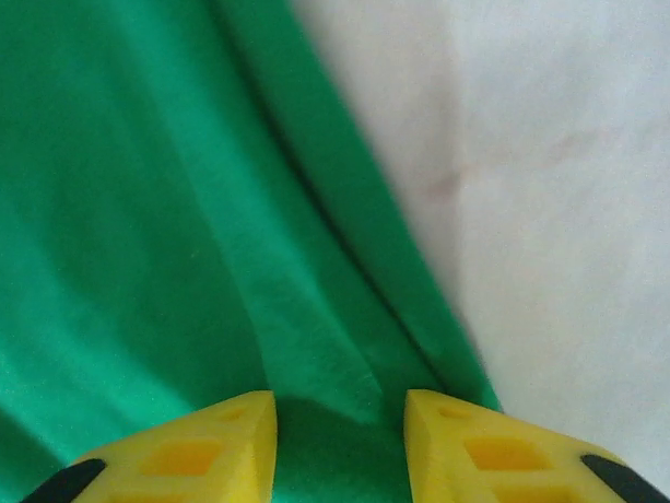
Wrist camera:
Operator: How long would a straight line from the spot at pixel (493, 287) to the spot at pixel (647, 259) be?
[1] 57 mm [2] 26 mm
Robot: 2
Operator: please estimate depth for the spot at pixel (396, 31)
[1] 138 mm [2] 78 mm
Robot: 2
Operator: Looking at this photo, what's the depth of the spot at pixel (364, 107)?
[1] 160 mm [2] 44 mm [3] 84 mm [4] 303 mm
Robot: 3
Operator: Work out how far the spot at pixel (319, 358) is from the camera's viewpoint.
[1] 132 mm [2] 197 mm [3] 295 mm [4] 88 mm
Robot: 4
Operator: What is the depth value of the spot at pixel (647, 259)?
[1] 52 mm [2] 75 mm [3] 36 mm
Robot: 2
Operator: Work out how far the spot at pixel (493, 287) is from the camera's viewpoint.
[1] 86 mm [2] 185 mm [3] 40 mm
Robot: 1
